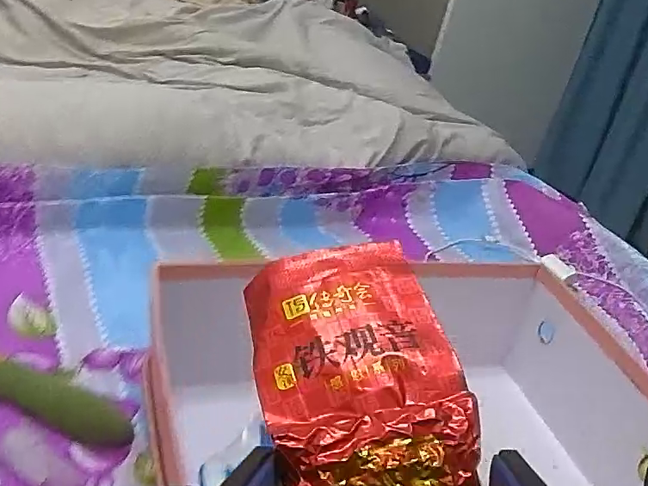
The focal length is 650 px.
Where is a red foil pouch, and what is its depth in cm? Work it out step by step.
Pixel: (372, 416)
Edges: (271, 435), (471, 394)
Size in pixels = √((471 − 271)² + (435 − 394)²) = 204 px
Real size ≈ 4.9 cm
Distance from the camera = focal length × real size ÷ size in pixels = 650 × 4.9 ÷ 204 = 15.6 cm
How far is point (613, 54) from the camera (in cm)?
223.1
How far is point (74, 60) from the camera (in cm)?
85.1
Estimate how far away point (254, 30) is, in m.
1.089
